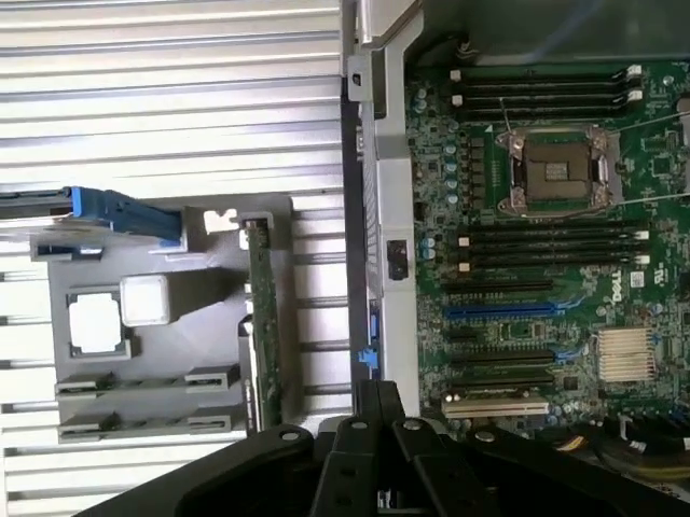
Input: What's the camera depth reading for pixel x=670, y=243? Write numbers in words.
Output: fourteen inches
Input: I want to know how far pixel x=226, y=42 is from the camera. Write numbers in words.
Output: fifteen inches
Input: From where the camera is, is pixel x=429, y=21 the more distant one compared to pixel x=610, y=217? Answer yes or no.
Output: no
